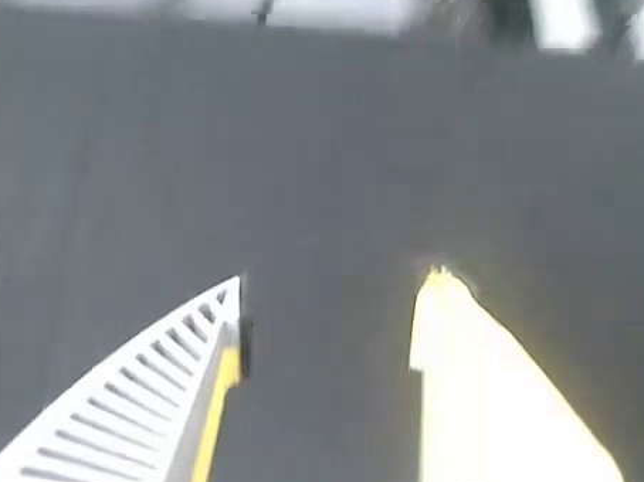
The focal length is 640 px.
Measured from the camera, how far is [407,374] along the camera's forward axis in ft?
1.135

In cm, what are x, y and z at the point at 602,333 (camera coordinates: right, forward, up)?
(15.2, 36.7, -5.0)

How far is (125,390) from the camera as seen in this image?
0.305ft

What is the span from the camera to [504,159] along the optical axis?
1.338 ft

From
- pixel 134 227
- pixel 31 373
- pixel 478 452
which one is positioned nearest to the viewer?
pixel 478 452

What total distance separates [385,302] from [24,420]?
0.194 m

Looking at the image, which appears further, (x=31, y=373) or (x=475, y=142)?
(x=475, y=142)

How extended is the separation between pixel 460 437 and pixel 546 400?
1.6cm

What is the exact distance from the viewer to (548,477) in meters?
0.080

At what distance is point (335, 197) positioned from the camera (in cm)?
38.6

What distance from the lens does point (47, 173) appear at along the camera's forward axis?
372 mm

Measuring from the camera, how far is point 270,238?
0.370m

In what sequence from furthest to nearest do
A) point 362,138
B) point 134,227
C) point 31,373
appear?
point 362,138, point 134,227, point 31,373

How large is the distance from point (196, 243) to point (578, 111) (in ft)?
0.855

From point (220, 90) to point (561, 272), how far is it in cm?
23.4

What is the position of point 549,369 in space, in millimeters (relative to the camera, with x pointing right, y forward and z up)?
(120, 356, -67)

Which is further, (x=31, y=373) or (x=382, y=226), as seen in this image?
(x=382, y=226)

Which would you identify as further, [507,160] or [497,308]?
[507,160]

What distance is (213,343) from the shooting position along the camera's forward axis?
0.105m

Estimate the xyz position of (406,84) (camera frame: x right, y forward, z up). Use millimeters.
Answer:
(56, 426, 104)

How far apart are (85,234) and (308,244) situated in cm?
12.7

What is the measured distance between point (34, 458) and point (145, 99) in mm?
350

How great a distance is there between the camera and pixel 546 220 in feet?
1.285
